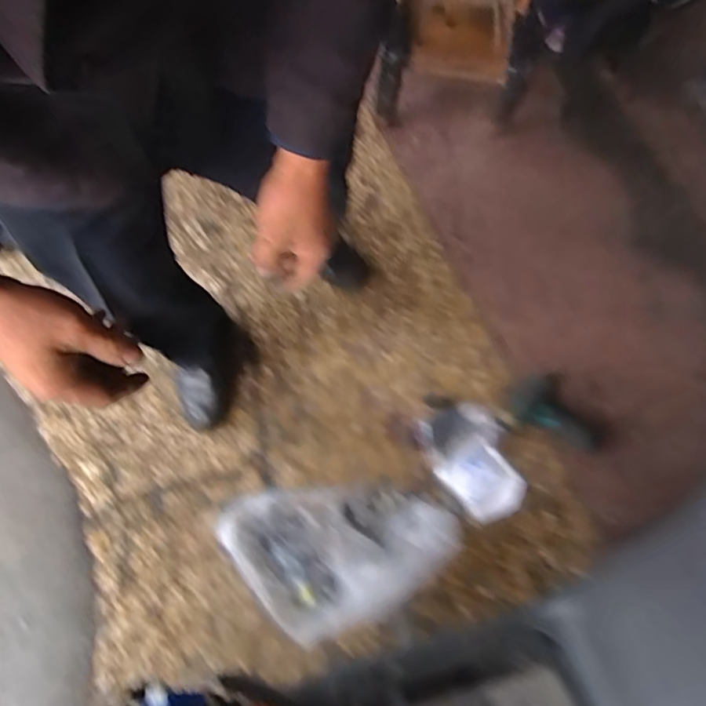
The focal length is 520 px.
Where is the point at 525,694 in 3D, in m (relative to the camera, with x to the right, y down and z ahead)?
(0.248, 0.491, 0.750)

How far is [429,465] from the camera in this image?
44.42 inches

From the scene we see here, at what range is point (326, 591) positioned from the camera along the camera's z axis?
40.34 inches

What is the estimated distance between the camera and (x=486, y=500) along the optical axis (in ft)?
3.616

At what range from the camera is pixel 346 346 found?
121.9 cm

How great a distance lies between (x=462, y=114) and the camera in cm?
138.9

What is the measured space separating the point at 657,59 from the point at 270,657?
1.781 metres

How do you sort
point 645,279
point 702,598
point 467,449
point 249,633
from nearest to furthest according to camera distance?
point 702,598, point 249,633, point 467,449, point 645,279

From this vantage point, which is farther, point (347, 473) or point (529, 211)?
point (529, 211)

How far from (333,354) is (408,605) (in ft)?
1.810

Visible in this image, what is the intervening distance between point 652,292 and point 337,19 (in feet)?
3.956

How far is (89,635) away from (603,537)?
41.83 inches

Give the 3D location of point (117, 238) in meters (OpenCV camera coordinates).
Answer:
(-0.296, -0.143, 0.654)

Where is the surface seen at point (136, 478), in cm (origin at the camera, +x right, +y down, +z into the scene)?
(-46.2, 26.9, 111.4)

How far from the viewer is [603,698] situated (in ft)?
2.354

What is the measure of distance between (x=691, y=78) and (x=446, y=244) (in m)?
0.870

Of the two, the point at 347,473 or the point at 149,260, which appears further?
the point at 347,473

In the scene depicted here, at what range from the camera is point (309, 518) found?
3.557 feet

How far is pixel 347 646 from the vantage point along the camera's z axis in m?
1.024

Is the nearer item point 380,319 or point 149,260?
point 149,260

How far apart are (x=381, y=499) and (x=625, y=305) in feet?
2.478

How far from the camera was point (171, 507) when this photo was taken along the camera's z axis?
3.603ft

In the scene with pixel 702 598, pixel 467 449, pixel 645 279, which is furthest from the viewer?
pixel 645 279
